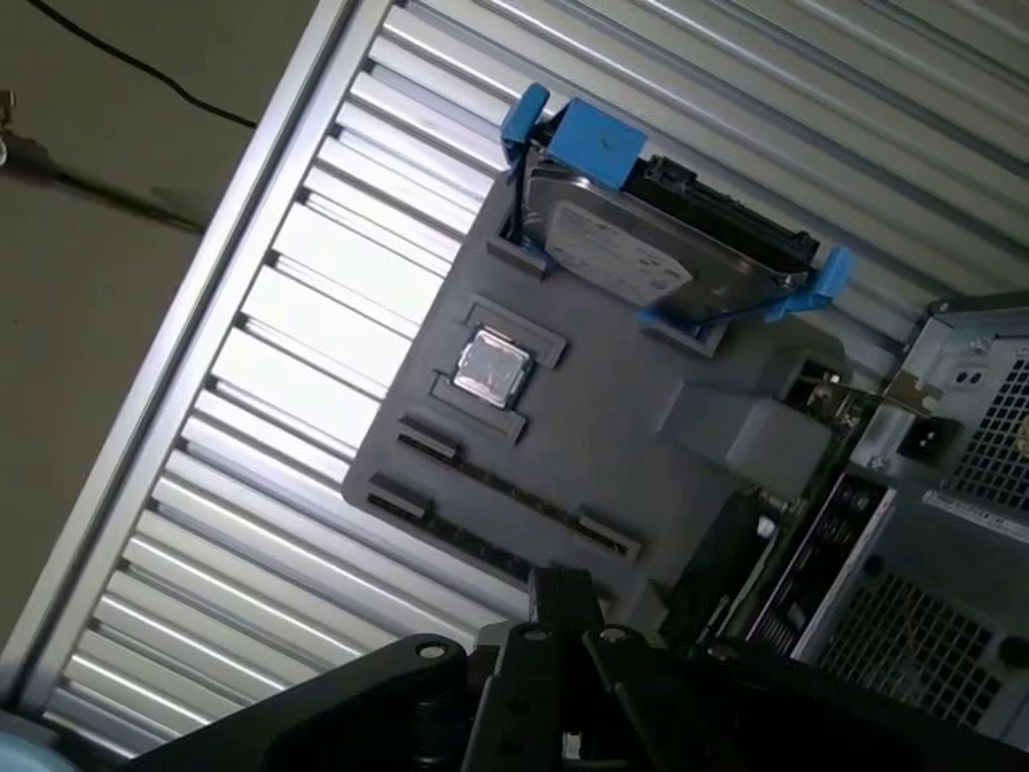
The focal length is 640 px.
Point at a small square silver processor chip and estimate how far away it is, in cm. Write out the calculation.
Location: (494, 365)
Endpoints: (461, 352), (522, 382)
Apparent size = sqrt((522 - 461)^2 + (382 - 352)^2) = 68 px
Actual size ≈ 3.6 cm
Distance from the camera = focal length * actual size / apparent size = 640 * 3.6 / 68 = 33.9 cm
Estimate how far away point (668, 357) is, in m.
0.348
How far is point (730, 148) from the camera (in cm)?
34.8
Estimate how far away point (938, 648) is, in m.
0.238
